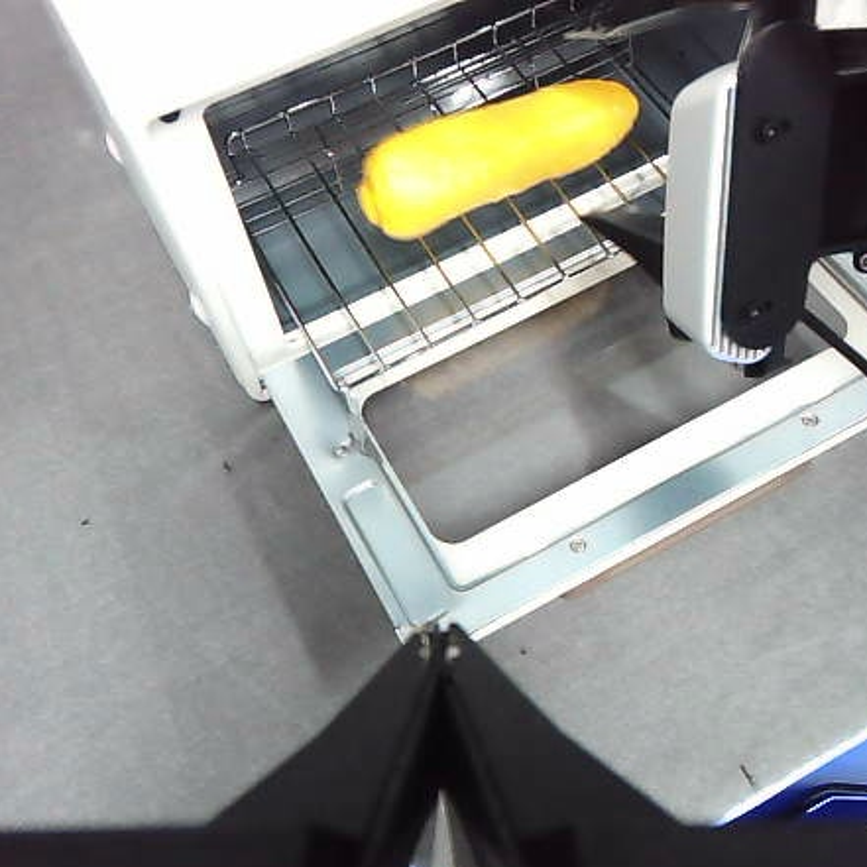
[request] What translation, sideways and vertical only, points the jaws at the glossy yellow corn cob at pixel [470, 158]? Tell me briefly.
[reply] Slide 1.2 cm right and 6.3 cm up.
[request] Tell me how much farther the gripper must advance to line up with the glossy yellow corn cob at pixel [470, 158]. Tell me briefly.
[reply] Around 29.4 cm forward.
